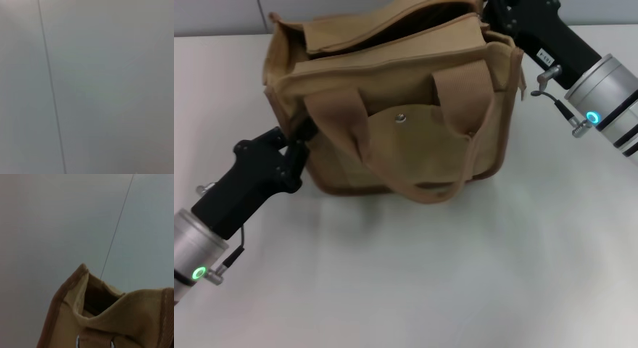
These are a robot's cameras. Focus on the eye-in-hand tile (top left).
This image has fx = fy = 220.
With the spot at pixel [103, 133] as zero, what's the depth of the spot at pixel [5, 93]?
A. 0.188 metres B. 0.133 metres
A

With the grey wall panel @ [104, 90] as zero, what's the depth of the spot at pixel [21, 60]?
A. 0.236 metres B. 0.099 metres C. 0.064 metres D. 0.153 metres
D

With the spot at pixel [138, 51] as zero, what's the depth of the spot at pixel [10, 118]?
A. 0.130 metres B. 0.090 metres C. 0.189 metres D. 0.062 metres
C

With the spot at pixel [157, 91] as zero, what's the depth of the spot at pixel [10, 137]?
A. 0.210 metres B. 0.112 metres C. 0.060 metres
A

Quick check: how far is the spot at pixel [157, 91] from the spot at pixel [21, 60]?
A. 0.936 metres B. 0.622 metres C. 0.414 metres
C

